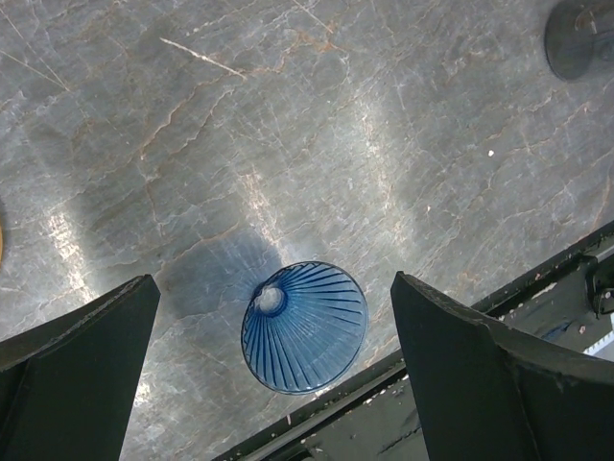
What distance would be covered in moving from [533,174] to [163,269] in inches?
16.33

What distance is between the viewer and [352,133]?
375 mm

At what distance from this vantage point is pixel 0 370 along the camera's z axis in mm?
64

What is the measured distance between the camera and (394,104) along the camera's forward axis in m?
0.390

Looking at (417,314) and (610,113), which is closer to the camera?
(417,314)

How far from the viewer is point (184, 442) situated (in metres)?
0.338

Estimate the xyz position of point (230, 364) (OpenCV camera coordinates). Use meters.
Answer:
(-0.066, 0.114, 0.349)

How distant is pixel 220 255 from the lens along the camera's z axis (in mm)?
333

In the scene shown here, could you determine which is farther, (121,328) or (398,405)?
(398,405)

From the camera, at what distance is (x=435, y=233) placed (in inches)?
16.94

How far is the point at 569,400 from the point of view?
0.207 feet

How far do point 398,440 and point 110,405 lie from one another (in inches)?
15.87

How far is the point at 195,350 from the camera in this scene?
33.3 cm

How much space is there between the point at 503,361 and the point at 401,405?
15.47 inches

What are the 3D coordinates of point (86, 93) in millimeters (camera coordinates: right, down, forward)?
(-154, -95, 277)

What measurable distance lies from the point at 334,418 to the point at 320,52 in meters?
0.337

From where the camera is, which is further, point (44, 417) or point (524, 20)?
point (524, 20)
